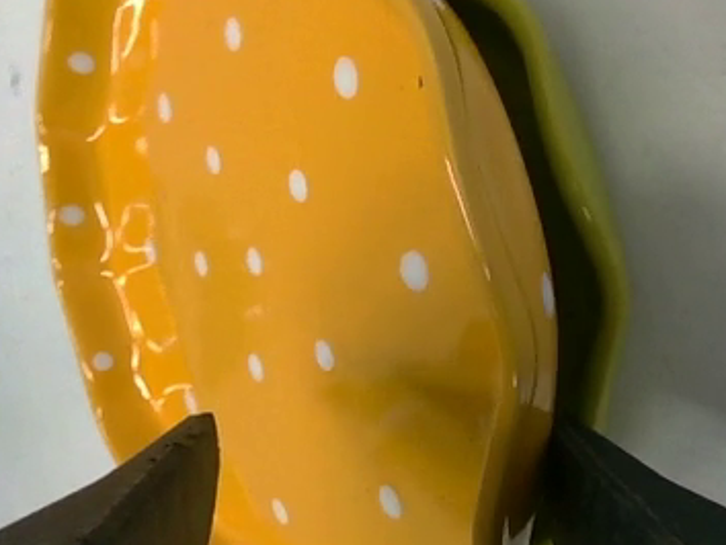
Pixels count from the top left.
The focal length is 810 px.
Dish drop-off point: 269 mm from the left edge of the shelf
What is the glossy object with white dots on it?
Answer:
It is an orange plate or shallow dish with a wavy rim.
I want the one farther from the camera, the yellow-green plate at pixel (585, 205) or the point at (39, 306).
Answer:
The point at (39, 306)
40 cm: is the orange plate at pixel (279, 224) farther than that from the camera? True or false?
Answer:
False
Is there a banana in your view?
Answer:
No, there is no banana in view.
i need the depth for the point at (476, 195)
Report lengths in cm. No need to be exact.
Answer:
12 cm
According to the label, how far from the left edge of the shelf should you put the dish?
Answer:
The dish should go 269 mm from the left edge of the shelf.
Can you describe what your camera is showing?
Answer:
A glossy orange dish with white polka dots is seen up close near your dark gripper fingers, with a green wavy-edged dish behind it on a pale surface.
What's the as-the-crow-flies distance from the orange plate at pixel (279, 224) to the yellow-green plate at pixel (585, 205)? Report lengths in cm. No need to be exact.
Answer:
7 cm
